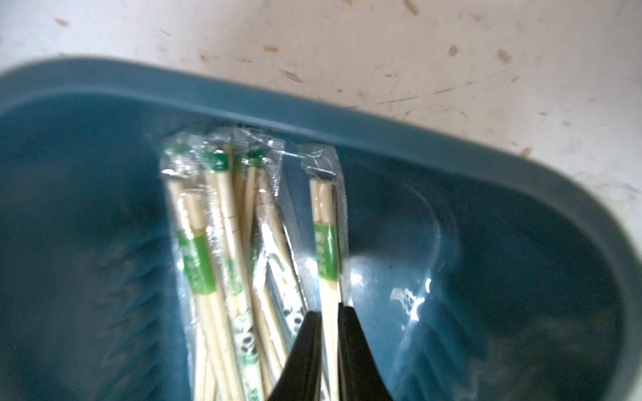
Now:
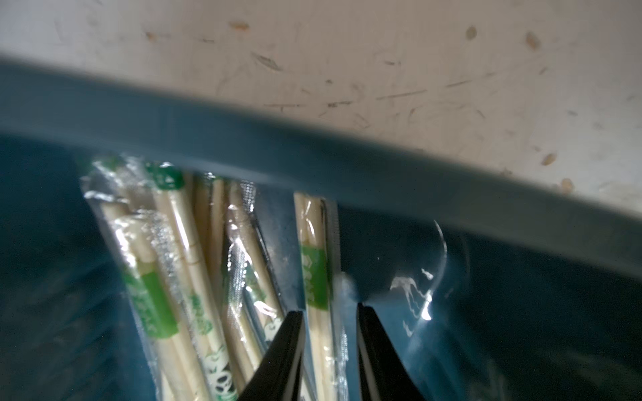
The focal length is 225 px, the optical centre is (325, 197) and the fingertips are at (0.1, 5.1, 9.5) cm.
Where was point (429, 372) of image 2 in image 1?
[427, 343]
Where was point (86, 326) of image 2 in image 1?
[137, 290]
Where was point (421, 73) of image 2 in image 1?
[414, 82]
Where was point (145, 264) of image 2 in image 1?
[196, 229]
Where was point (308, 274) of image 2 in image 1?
[320, 249]
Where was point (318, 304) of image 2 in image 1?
[328, 276]
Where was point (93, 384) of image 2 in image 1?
[138, 344]
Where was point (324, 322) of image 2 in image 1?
[334, 292]
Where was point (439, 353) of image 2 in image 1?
[437, 325]
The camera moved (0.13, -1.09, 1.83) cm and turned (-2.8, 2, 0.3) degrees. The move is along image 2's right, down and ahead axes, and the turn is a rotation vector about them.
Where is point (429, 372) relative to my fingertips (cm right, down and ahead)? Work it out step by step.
Same point in image 1: (427, 343)
Lens distortion: small
Without the rotation = (427, 343) rotated by (2.8, -2, -0.3) degrees = (416, 325)
Shift in y = 325 − 372 = -47 px
Pixels from centre = 325 − 197 = 128 px
Depth = (focal length × move down − pixels from centre × move ahead) / shift = (225 × (-1.09) − 128 × 1.83) / (-47) = (-245.25 − 234.24) / (-47) = -479.49 / (-47) = 10.2 cm
Right of the camera ≈ 4.7 cm
Down from the camera ≈ 7.4 cm
Offset = (right, down, depth) − fingertips = (4.7, 7.4, 10.2) − (0.1, 5.1, 9.5) = (4.6, 2.3, 0.7) cm
Between the fingers? no
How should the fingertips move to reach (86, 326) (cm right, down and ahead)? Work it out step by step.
Same point in image 1: (137, 290)
Lens distortion: small
Without the rotation = (137, 290) rotated by (2.8, -2, -0.3) degrees = (128, 281)
Shift in y = 281 − 326 = -45 px
Pixels from centre = 281 − 197 = 84 px
Depth = (focal length × move down − pixels from centre × move ahead) / shift = (225 × (-1.09) − 84 × 1.83) / (-45) = (-245.25 − 153.72) / (-45) = -398.97 / (-45) = 8.9 cm
Right of the camera ≈ -9.4 cm
Down from the camera ≈ 4.8 cm
Offset = (right, down, depth) − fingertips = (-9.4, 4.8, 8.9) − (0.1, 5.1, 9.5) = (-9.5, -0.3, -0.6) cm
Between the fingers? no
